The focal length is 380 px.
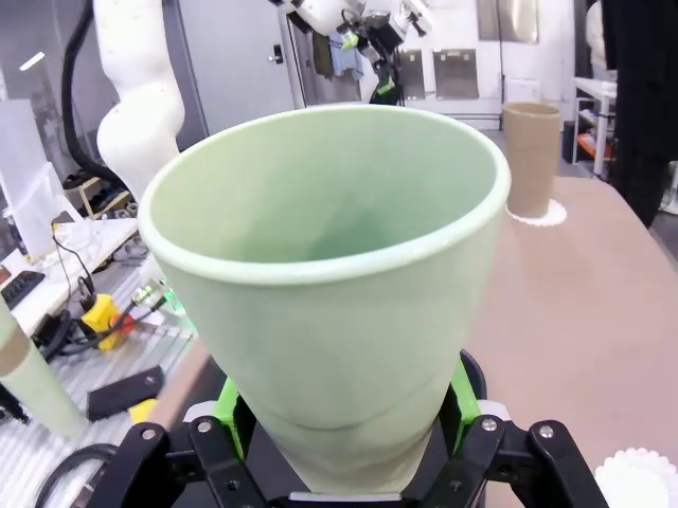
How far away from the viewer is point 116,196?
2.591 meters

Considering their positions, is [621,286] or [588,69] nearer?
[621,286]

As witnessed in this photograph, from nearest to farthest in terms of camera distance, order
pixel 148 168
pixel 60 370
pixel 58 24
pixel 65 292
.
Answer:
pixel 148 168 < pixel 60 370 < pixel 65 292 < pixel 58 24

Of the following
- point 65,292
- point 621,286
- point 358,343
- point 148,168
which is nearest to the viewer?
point 358,343

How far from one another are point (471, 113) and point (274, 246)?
3.855 m

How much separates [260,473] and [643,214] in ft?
7.187

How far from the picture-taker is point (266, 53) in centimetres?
342.5

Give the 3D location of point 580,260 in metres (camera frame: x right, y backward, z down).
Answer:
(0.300, -0.421, -0.008)

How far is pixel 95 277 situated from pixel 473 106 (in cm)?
355.8

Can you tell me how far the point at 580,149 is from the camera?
8.478 ft

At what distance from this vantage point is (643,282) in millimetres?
367

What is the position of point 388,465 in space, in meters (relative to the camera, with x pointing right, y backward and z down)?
(0.015, -0.111, 0.063)

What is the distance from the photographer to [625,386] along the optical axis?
10.58 inches

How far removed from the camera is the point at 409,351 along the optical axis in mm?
71

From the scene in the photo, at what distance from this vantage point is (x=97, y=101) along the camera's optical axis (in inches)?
109.22

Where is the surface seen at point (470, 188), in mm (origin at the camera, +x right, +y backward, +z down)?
(32, -90, -19)

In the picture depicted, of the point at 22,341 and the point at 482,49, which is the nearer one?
the point at 22,341

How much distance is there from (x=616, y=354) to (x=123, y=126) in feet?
2.107

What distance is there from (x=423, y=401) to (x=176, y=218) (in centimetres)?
7.6

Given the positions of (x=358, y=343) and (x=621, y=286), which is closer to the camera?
(x=358, y=343)

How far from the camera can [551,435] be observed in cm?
8.8

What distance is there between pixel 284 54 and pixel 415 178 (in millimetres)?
3951

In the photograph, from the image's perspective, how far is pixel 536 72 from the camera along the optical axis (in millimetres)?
3012
